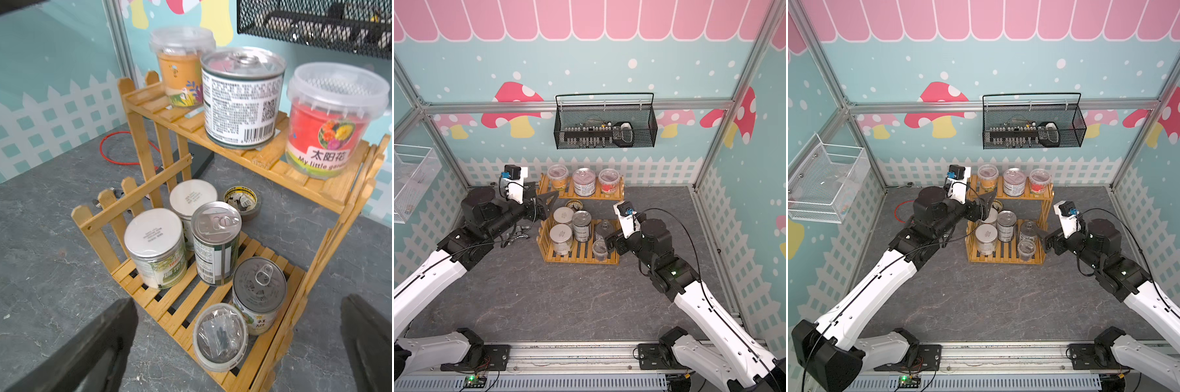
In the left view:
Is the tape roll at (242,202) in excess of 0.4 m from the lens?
Yes.
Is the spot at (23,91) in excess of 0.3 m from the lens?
Yes.
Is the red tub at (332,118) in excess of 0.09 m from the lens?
Yes.
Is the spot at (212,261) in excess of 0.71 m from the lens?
No.
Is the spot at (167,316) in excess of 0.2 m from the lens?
Yes.
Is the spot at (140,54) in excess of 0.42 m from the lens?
Yes.
